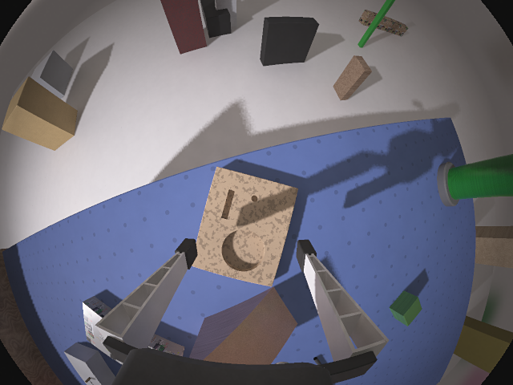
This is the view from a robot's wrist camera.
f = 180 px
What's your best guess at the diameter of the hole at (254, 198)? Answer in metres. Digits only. 0.007
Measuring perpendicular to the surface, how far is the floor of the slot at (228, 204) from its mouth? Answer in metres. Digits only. 0.006
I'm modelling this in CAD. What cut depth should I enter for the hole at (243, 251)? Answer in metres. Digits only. 0.009
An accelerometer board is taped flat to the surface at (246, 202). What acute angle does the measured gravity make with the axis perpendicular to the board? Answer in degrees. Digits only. 0
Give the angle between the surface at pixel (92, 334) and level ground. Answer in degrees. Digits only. 0
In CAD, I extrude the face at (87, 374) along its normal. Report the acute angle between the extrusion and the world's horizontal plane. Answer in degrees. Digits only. 88
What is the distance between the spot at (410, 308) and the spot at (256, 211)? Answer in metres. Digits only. 0.278
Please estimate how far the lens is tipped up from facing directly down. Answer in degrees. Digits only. 7
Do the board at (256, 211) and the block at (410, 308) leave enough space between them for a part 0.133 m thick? Yes.
